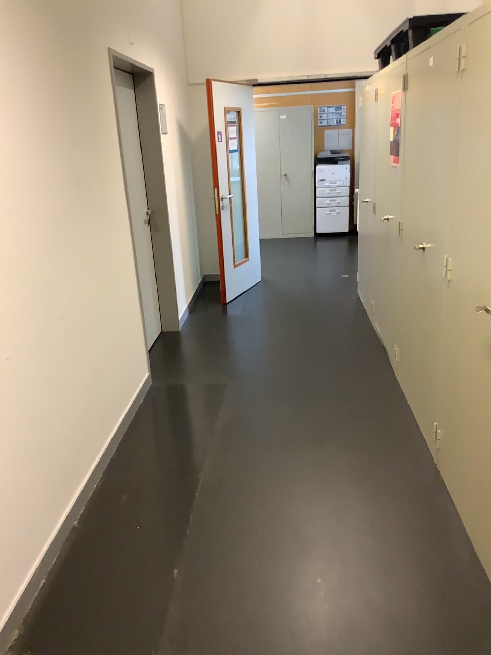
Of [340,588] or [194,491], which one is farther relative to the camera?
[194,491]

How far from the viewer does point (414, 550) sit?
6.75ft

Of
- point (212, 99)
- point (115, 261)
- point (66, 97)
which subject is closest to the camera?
point (66, 97)

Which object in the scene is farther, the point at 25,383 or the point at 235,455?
the point at 235,455

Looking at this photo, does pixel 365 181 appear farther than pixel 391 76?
Yes

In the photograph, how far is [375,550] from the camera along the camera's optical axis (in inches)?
81.4

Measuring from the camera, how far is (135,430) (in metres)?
3.03

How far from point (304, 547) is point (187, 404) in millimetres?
1373

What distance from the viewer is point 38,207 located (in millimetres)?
2053

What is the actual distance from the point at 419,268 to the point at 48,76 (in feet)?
6.21

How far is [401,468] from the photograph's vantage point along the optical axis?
8.38 ft

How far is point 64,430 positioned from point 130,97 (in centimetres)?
265

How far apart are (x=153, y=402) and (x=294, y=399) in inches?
33.8

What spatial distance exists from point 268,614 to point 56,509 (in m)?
0.95

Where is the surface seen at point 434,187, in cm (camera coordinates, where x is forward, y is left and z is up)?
(240, -84, 59)

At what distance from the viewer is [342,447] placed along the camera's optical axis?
9.05 feet

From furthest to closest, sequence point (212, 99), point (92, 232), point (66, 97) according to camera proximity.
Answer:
1. point (212, 99)
2. point (92, 232)
3. point (66, 97)

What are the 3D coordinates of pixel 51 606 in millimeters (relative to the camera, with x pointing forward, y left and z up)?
(1908, 678, -1003)

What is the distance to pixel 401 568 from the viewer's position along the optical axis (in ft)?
6.48

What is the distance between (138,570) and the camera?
80.4 inches

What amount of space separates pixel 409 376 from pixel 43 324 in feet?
6.57

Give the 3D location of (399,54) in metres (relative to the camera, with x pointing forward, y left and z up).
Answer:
(3.44, -0.98, 1.68)

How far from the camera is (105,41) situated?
2.89m
